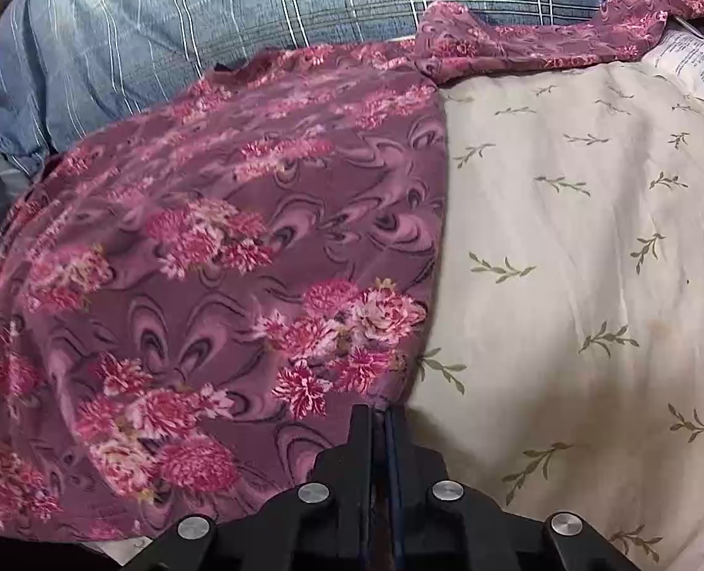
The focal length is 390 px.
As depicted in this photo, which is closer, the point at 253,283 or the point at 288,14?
the point at 253,283

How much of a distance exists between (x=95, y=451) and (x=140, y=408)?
26 mm

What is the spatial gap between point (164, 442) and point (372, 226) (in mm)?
119

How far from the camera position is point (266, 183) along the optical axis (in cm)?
19.9

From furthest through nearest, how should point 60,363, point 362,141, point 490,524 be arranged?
point 362,141 → point 60,363 → point 490,524

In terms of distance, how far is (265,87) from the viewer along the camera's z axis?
0.365m

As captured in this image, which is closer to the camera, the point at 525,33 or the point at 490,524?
the point at 490,524

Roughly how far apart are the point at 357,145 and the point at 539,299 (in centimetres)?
13.1

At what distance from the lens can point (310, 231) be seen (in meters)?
0.175

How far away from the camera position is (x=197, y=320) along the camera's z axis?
0.154 m

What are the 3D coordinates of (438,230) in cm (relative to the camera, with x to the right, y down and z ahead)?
(3.5, -2.3, 15.5)

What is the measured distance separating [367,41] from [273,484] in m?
0.462

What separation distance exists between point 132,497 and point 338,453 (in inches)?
3.10

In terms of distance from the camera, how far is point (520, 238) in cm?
14.5

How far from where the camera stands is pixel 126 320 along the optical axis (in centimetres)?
14.8

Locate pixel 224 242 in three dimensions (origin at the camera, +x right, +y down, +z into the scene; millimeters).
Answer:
(-60, -21, 176)

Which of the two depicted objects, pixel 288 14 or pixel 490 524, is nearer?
pixel 490 524

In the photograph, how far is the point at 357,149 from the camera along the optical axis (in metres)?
0.204

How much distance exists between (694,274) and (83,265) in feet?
0.905

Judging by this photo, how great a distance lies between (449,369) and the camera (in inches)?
4.84

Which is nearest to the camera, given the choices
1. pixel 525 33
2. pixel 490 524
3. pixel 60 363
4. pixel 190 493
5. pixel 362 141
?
pixel 490 524

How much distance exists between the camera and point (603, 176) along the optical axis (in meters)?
0.152

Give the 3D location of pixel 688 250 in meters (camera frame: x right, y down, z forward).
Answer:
(0.145, -0.019, 0.121)
